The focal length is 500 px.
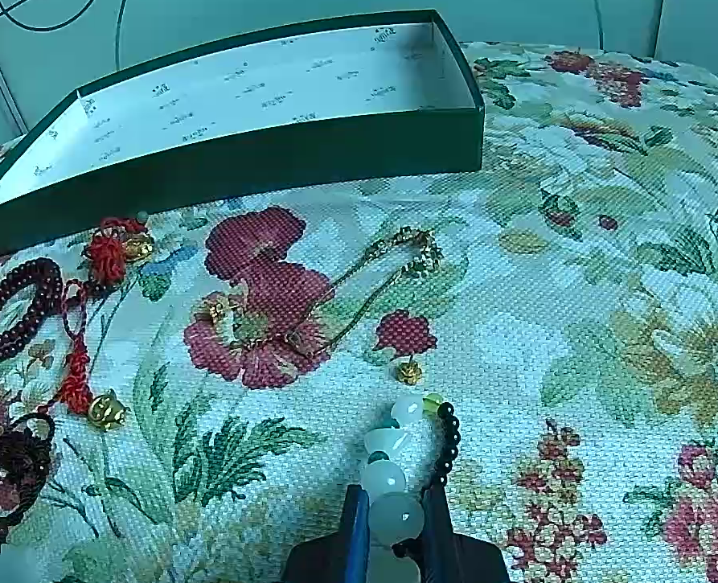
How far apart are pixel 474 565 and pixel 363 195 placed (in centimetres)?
18.2

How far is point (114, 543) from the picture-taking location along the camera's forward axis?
128 mm

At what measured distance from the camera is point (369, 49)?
1.253 feet

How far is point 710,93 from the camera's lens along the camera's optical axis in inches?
12.51

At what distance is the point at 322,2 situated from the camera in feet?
1.366

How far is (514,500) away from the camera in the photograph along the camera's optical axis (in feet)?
0.405

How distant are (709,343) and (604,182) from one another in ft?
0.349

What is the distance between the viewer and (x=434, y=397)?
151 mm

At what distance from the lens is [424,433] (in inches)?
5.61

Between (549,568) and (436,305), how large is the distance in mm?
99

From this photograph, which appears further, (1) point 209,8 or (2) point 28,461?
(1) point 209,8

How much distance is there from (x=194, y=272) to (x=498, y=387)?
139mm

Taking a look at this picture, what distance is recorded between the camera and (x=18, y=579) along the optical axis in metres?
0.119

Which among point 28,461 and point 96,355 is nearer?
point 28,461

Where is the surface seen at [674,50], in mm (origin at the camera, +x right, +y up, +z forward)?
(323, 278, 408)

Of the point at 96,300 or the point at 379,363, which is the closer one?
the point at 379,363

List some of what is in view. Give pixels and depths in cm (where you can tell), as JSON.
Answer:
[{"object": "gold chain", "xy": [365, 296]}, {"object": "flowered cloth", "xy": [679, 312], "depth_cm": 16.4}]

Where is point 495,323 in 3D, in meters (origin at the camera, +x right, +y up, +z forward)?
(0.048, -0.011, 0.169)
